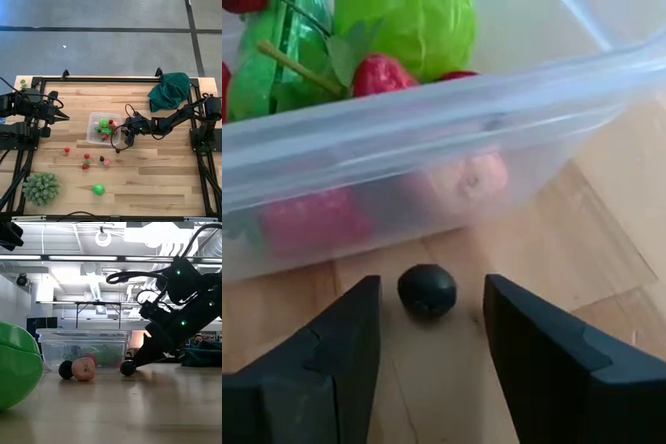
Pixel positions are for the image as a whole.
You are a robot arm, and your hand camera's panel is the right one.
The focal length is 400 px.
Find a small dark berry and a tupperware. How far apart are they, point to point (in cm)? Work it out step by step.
Small dark berry: pixel (427, 293), depth ≈ 10.4 cm
Tupperware: pixel (516, 91), depth ≈ 6.7 cm
Gap in the image plane ≈ 4.2 cm
Depth gap = 10.4 - 6.7 = 3.7 cm
Total distance = √(gap in the image plane² + depth gap²) = √(4.2² + 3.7²) = 5.6 cm
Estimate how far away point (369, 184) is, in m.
0.087
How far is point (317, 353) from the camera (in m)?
0.064
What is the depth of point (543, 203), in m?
0.129
